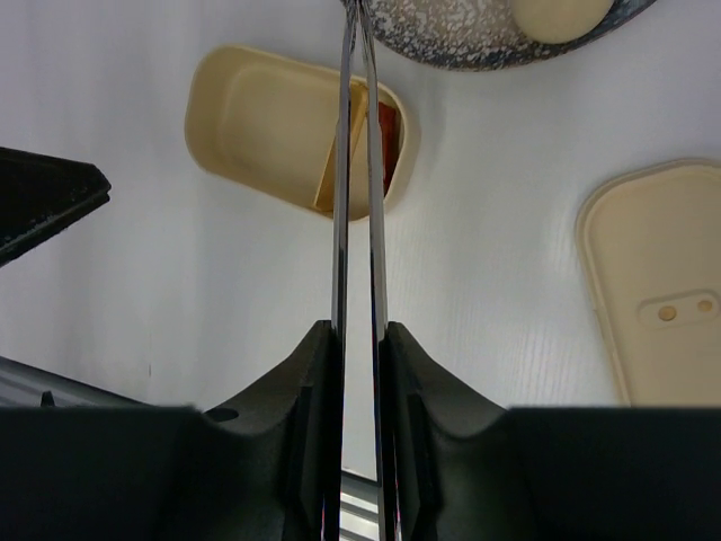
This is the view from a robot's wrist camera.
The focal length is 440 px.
**Question:** The lunch box at (258, 125) is how far from the round plate at (451, 40)? Report lengths in centimetres. Leave out the unit.
**Answer:** 17.2

**Question:** how far is point (487, 239) from point (257, 240) in real life
Report lengths in centimetres. Leave out the unit.
**Answer:** 20.3

**Question:** depth of the lunch box at (258, 125)
Report lengths in centimetres. Leave out the unit.
**Answer:** 37.9

